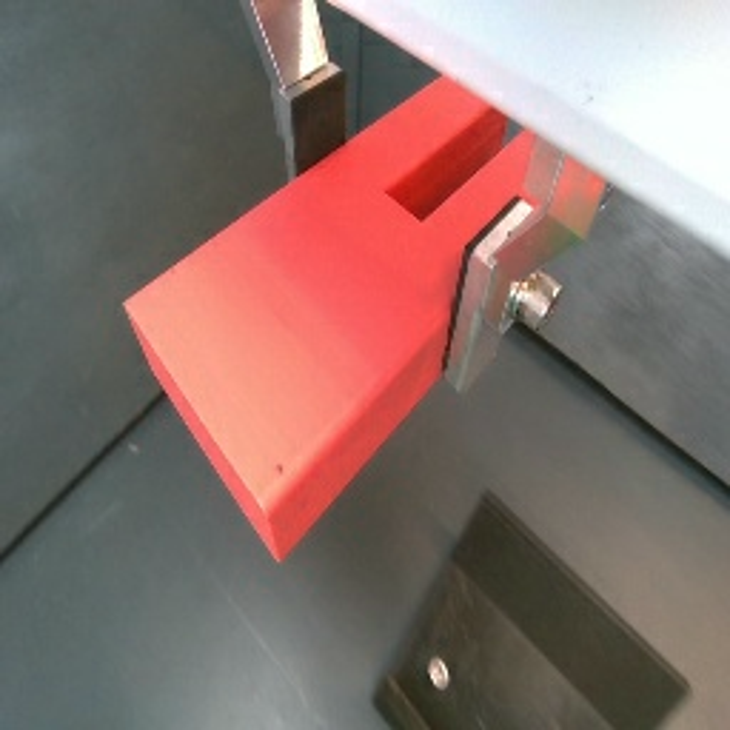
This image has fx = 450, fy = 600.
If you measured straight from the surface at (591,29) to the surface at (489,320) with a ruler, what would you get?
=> 62 mm
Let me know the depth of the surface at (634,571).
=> 278 mm
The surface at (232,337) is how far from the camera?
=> 119 mm
